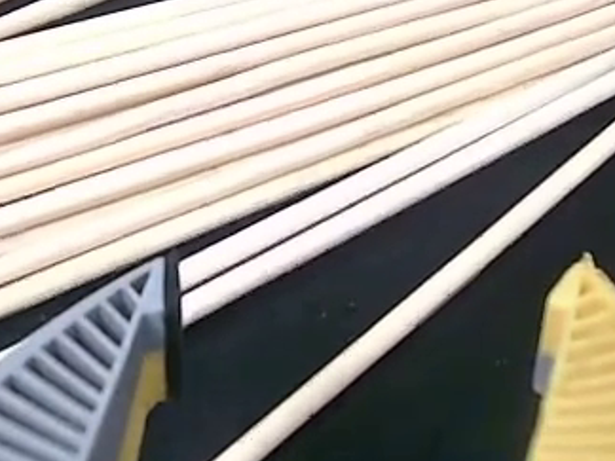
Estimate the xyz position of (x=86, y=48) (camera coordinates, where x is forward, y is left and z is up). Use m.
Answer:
(0.199, 0.052, 0.043)

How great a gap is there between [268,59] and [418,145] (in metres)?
0.041

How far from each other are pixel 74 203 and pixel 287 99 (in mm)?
55

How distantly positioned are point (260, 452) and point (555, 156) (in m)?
0.101

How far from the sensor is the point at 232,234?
7.66 inches

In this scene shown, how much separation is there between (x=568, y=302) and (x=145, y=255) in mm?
92

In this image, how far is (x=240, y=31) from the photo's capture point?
0.205 metres

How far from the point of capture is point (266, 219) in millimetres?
196

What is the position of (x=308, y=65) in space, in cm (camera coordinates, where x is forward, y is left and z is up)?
(20.4, 0.0, 3.9)

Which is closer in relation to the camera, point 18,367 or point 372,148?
point 18,367

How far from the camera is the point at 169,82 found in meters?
0.197

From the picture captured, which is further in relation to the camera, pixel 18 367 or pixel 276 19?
pixel 276 19

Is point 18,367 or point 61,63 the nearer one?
point 18,367

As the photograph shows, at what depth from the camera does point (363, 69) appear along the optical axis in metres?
0.208

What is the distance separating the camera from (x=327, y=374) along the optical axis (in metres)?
0.186

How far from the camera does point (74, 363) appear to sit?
0.344 feet

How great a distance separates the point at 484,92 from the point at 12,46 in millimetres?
115

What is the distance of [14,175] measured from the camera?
0.611 ft

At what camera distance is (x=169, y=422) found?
0.181 meters

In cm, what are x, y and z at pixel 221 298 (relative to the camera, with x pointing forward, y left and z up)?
(18.7, 1.9, -1.5)

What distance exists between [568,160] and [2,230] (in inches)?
5.30
